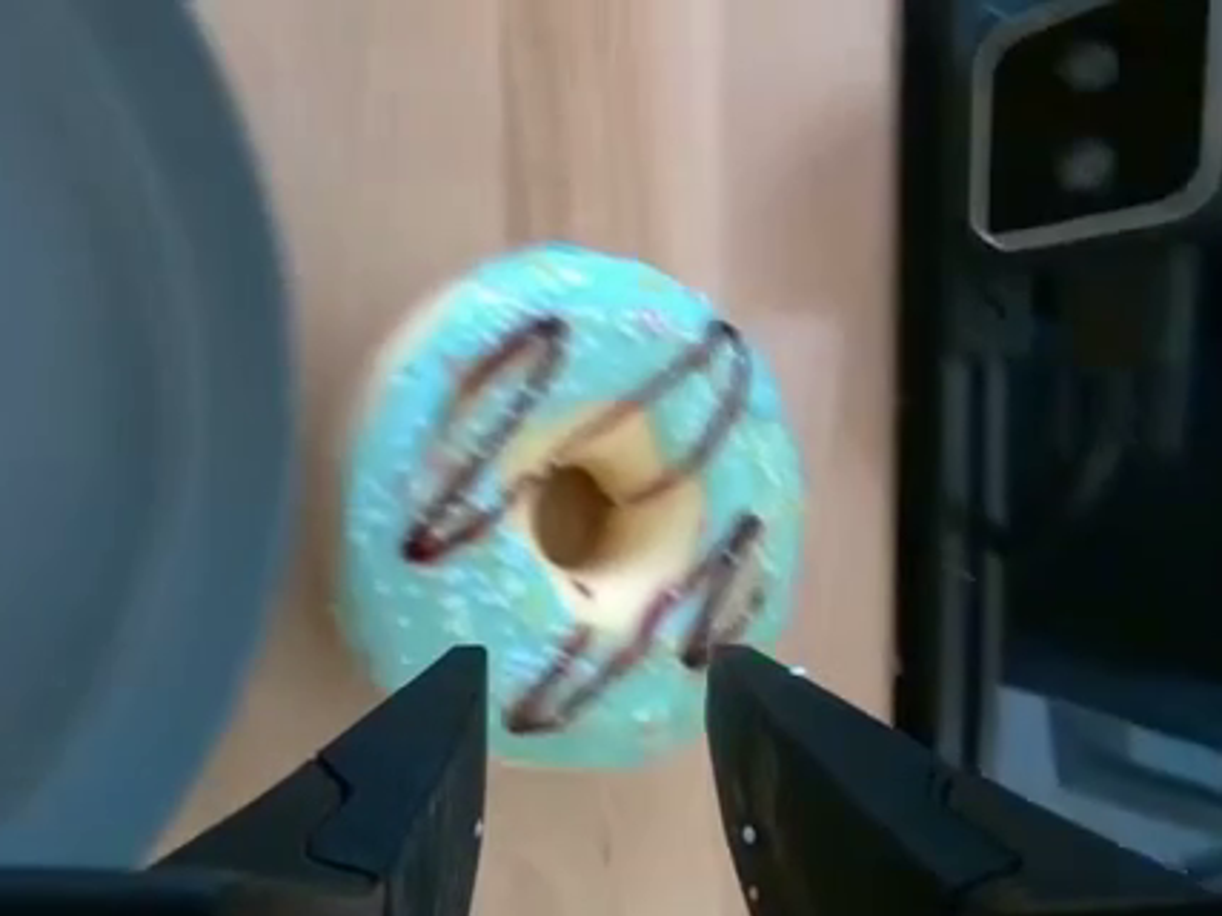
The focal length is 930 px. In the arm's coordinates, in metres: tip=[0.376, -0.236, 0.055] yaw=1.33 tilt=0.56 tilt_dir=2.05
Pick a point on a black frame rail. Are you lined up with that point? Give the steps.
Black frame rail: pixel (1108, 430)
Spot straight below the gripper: (511, 671)
Error right in the picture ≈ 0.130 m
Error up in the picture ≈ 0.038 m
Picture right, in the arm's axes = (cos(yaw), sin(yaw)) = (cos(1.33), sin(1.33)) = (0.238, 0.971)
Picture up, in the arm's axes = (-sin(yaw), cos(yaw)) = (-0.971, 0.238)
Move = error right · picture right + error up · picture up = 0.130 · (0.238, 0.971) + 0.038 · (-0.971, 0.238) = (-0.006, 0.135) m
New position = tip + move = (0.376, -0.236) + (-0.006, 0.135) = (0.370, -0.101) m
Length of the move = √((-0.006)² + 0.135²) = 0.135 m
Lined up (within 0.02 m)? 0.135 ≥ 0.02, so no
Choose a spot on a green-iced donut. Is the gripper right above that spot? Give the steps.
Green-iced donut: pixel (570, 510)
Spot straight below the gripper: (511, 671)
Error right in the picture ≈ 0.020 m
Error up in the picture ≈ 0.022 m
Picture right, in the arm's axes = (cos(yaw), sin(yaw)) = (cos(1.33), sin(1.33)) = (0.238, 0.971)
Picture up, in the arm's axes = (-sin(yaw), cos(yaw)) = (-0.971, 0.238)
Move = error right · picture right + error up · picture up = 0.020 · (0.238, 0.971) + 0.022 · (-0.971, 0.238) = (-0.017, 0.025) m
New position = tip + move = (0.376, -0.236) + (-0.017, 0.025) = (0.359, -0.211) m
Length of the move = √((-0.017)² + 0.025²) = 0.030 m
Lined up (within 0.02 m)? 0.030 ≥ 0.02, so no
